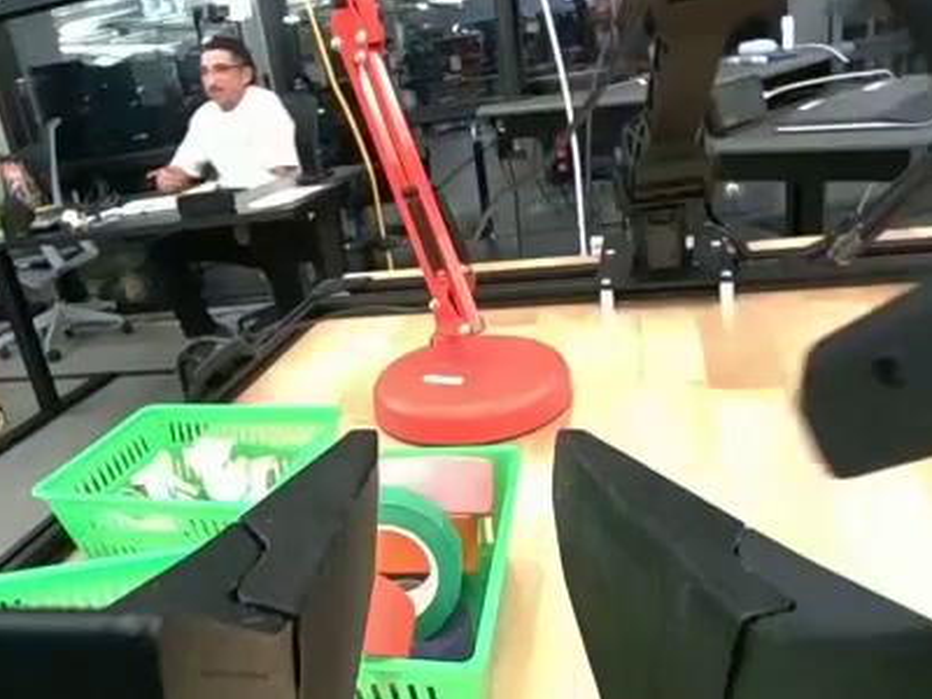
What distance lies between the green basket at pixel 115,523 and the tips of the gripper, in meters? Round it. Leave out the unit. 0.36
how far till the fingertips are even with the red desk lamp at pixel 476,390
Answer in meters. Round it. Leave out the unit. 0.39
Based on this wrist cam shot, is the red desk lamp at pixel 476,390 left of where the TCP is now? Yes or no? No
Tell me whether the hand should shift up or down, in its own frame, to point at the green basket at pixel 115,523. down
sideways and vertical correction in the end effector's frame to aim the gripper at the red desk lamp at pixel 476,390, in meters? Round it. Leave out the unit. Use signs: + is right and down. [0.05, 0.17]
